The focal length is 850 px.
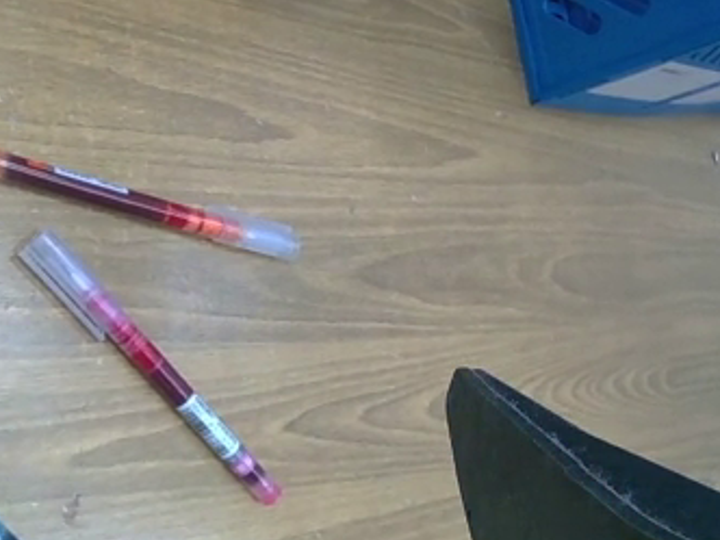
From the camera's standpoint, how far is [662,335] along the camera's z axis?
0.597 metres

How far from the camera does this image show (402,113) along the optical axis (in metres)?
0.444

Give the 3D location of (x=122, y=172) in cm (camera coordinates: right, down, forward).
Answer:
(-9.2, -3.8, 32.0)

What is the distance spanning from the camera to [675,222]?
637mm

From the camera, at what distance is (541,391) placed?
1.607 ft

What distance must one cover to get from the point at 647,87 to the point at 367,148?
8.06 inches

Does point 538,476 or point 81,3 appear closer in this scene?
point 538,476

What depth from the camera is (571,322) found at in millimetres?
522

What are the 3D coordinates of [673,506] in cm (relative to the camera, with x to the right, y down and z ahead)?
(3.2, 2.4, 9.1)

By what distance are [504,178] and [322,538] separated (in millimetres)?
236

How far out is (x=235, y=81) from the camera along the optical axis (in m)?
0.368

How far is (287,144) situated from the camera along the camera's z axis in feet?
1.258

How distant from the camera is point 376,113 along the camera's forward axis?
43.0cm

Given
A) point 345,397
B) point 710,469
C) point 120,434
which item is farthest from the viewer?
point 710,469

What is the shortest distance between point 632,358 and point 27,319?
404mm

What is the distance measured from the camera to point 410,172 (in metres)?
0.441

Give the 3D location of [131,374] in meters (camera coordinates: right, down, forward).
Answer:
(-0.085, 0.039, 0.309)

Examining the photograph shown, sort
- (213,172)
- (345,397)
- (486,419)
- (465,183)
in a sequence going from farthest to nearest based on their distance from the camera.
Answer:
(465,183)
(345,397)
(213,172)
(486,419)

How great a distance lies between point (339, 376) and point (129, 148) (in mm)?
138

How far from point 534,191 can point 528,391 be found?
11.9cm

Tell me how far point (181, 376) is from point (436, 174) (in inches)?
7.62

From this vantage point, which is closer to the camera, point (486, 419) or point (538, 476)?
point (538, 476)

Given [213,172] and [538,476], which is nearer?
[538,476]
